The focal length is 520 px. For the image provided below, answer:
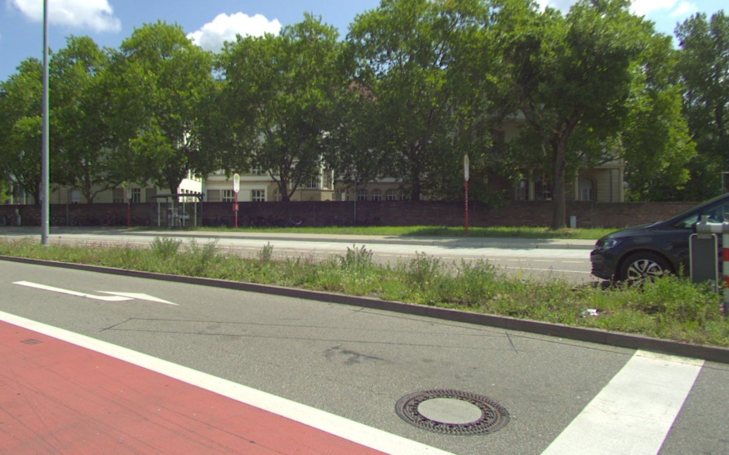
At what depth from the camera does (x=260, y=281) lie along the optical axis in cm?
856

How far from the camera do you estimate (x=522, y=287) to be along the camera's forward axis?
25.0 feet

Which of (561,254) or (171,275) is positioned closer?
(171,275)

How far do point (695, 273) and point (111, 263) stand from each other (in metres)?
10.9

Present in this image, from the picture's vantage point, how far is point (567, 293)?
7238mm

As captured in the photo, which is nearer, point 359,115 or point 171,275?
point 171,275

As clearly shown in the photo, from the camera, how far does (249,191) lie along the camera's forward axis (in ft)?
248

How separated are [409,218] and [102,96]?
91.5 feet

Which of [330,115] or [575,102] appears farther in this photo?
[330,115]

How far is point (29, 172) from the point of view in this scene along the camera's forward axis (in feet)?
148

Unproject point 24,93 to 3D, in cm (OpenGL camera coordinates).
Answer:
(-2919, 1119, -4080)

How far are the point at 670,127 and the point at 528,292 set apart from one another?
38.5m

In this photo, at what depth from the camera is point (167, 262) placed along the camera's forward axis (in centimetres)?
1138

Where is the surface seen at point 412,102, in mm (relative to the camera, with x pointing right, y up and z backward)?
(3270, 8565, -36476)

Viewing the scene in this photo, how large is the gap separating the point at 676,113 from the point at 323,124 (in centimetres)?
2714

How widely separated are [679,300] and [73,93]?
49.3 metres

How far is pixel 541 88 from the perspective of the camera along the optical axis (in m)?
25.3

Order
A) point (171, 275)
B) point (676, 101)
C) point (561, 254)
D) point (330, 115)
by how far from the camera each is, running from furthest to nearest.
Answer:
point (676, 101) → point (330, 115) → point (561, 254) → point (171, 275)

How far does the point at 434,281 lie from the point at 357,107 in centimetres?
3808

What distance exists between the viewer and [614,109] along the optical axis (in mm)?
24511

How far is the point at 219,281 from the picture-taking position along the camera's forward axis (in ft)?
29.2

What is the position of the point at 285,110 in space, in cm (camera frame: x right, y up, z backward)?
(-685, 982, -4363)

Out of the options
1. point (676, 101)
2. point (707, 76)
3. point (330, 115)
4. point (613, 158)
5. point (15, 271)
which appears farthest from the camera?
point (707, 76)
